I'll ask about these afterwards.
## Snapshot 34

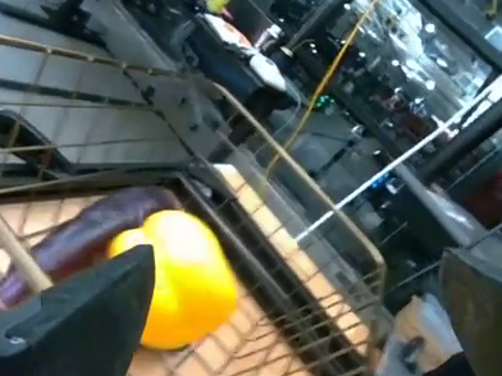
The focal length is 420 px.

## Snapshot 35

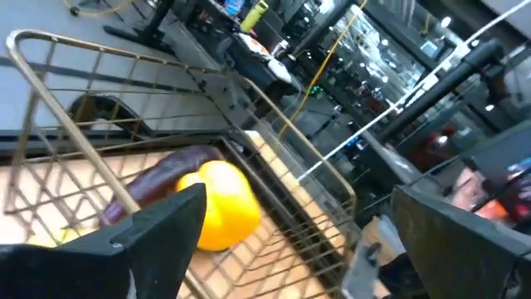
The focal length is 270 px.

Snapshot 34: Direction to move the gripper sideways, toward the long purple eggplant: left.
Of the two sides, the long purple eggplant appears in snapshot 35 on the left.
